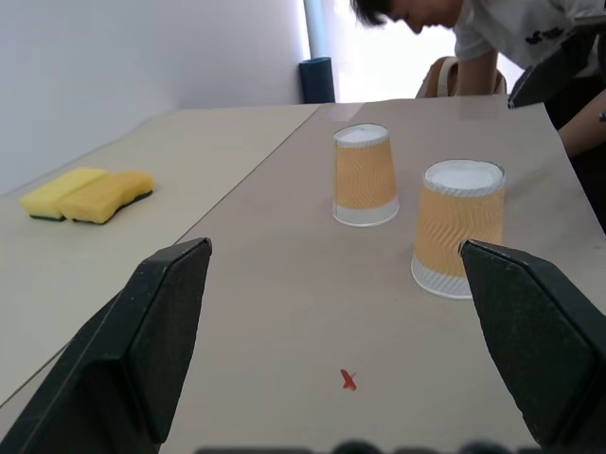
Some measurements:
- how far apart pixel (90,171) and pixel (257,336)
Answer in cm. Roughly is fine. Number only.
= 43
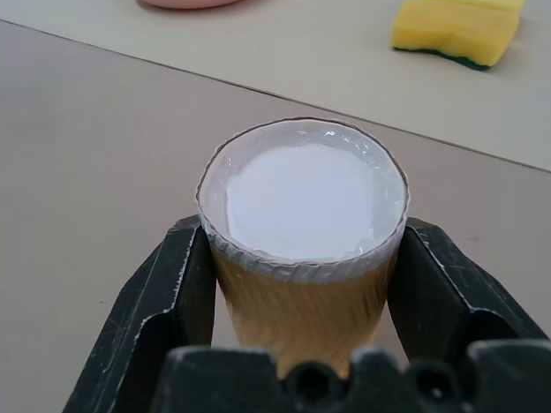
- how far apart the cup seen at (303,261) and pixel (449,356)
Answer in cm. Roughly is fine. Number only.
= 3
